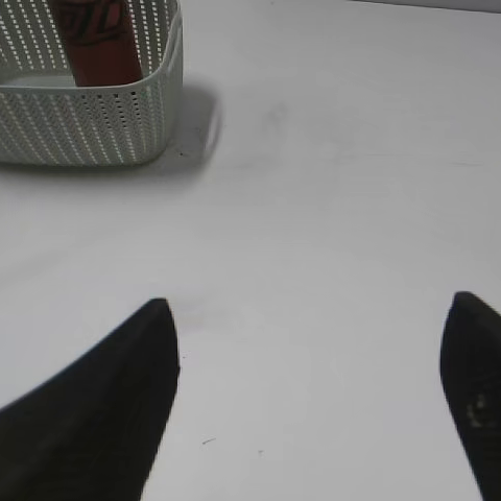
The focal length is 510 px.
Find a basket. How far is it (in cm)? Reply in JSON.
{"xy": [98, 116], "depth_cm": 37.0}
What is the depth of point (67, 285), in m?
0.36
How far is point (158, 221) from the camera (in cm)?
39.5
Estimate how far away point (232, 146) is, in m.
0.45
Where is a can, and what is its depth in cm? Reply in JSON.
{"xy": [100, 43], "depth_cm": 37.7}
